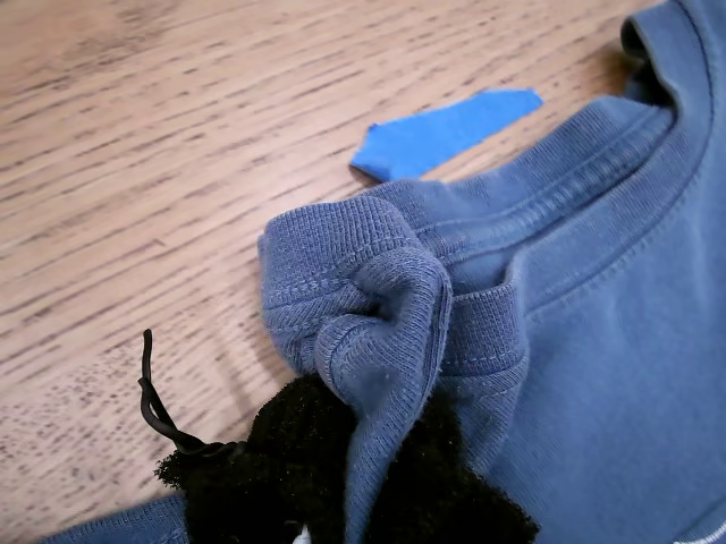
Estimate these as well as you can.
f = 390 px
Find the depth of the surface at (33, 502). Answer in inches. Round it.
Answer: 3 inches
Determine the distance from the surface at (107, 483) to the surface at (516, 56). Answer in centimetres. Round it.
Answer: 17 centimetres
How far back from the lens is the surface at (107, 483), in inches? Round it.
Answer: 3 inches
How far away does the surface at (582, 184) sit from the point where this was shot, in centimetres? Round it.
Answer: 11 centimetres
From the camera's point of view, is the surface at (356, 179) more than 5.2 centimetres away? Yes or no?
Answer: yes
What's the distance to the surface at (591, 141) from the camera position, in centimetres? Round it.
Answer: 11 centimetres
